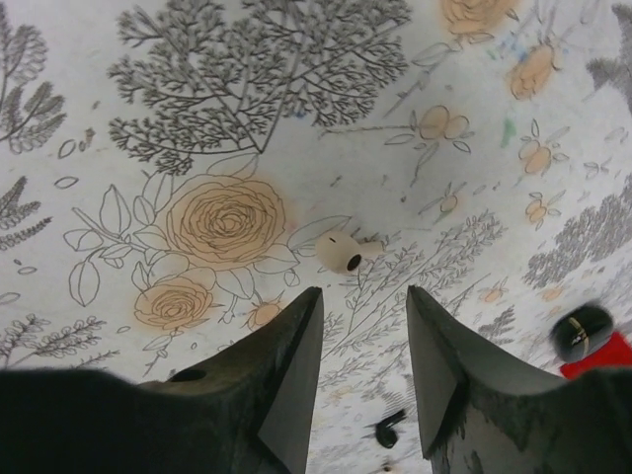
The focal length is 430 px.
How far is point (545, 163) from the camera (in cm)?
18.5
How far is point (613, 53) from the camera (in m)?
0.156
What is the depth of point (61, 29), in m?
0.091
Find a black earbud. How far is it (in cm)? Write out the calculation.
Pixel: (388, 430)
Edges: (382, 445), (392, 414)
Size in the image = sqrt((392 - 382)^2 + (445 - 414)^2) = 33 px
Actual size: about 2.4 cm
Depth = focal length * actual size / size in the image = 430 * 2.4 / 33 = 31.3 cm
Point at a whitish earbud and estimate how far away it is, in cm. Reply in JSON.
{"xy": [344, 252], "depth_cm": 17.3}
